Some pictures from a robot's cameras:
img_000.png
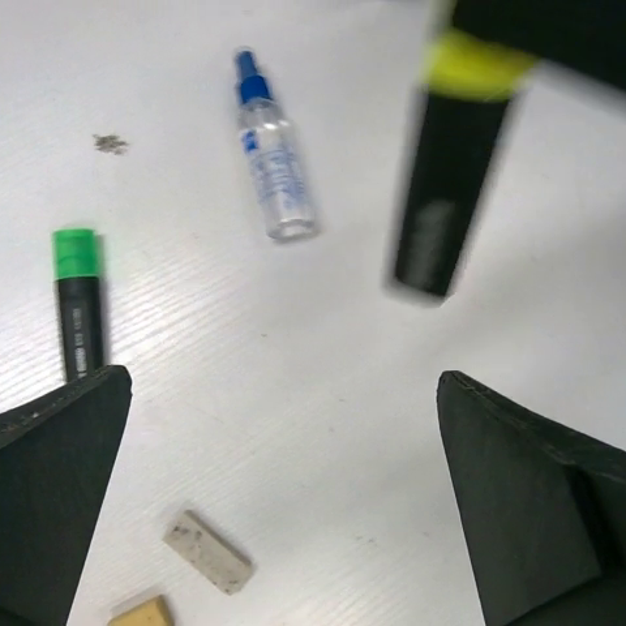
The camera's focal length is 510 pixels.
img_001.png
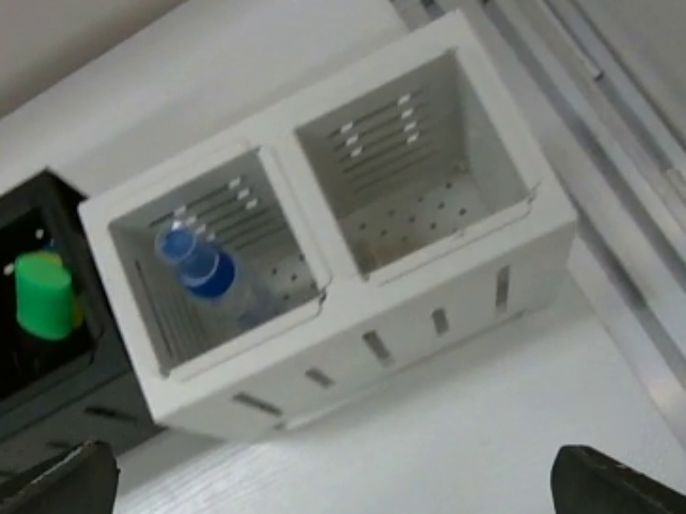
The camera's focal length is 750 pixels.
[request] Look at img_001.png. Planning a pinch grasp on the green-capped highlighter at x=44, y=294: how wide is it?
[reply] 2.6cm
